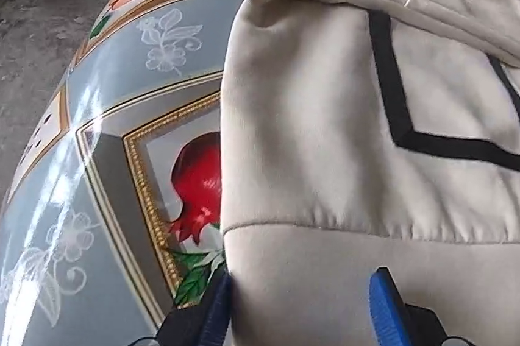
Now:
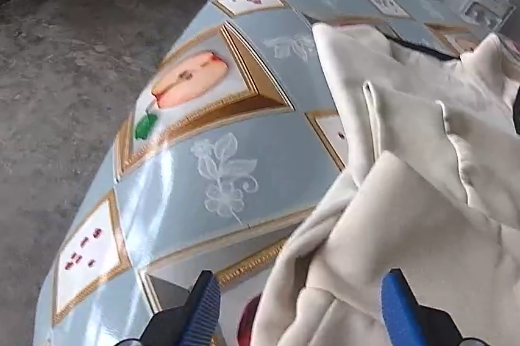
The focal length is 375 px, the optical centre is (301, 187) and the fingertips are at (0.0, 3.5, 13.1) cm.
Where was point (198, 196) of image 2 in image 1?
[140, 59]
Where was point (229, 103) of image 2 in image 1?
out of view
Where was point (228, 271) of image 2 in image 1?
[166, 117]
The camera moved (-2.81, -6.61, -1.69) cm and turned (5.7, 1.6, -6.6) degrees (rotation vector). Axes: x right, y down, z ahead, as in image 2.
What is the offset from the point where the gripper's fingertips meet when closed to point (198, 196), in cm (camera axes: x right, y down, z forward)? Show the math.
Same point in image 1: (140, 59)
Lens distortion: too large to triangulate
Estimated depth: about 20.2 cm
Right of the camera: about -5.7 cm
Down from the camera: about 0.5 cm
From the fingertips = (right, down, depth) - fingertips = (-5.7, 0.5, 20.2) - (0.0, 3.5, 13.1) = (-5.7, -3.0, 7.1) cm
Between the fingers? no
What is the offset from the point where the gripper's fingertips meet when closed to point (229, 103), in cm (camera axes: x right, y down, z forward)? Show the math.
Same point in image 1: out of view, so can't triangulate
Estimated depth: about 25.2 cm
Right of the camera: about -5.0 cm
Down from the camera: about -5.8 cm
From the fingertips = (right, down, depth) - fingertips = (-5.0, -5.8, 25.2) - (0.0, 3.5, 13.1) = (-5.0, -9.3, 12.1) cm
Between the fingers? no
